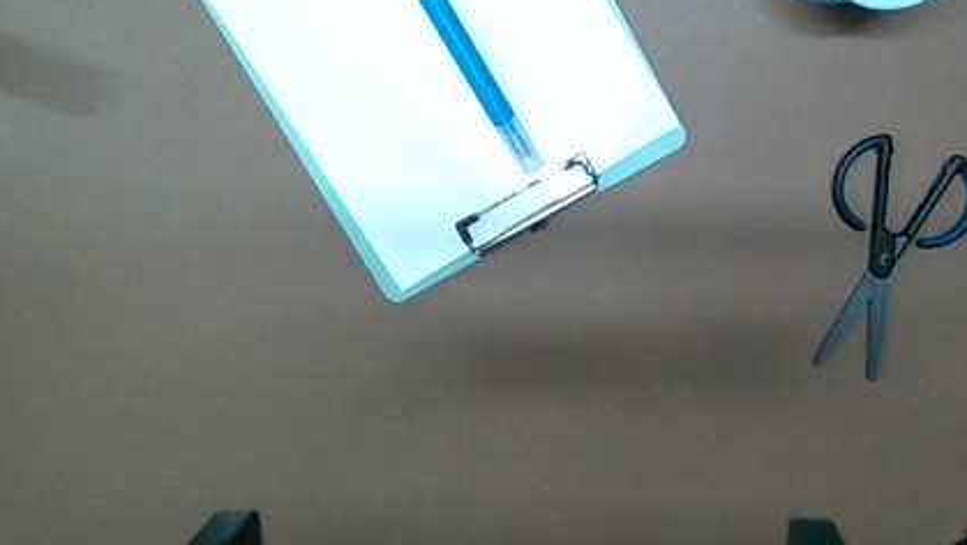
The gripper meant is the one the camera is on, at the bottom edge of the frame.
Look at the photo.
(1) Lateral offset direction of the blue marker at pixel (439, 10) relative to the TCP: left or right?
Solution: left
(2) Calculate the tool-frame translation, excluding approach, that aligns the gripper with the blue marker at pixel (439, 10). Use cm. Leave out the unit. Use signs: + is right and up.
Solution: [-8, 14]
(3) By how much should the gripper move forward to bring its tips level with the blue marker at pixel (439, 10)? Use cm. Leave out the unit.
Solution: 40
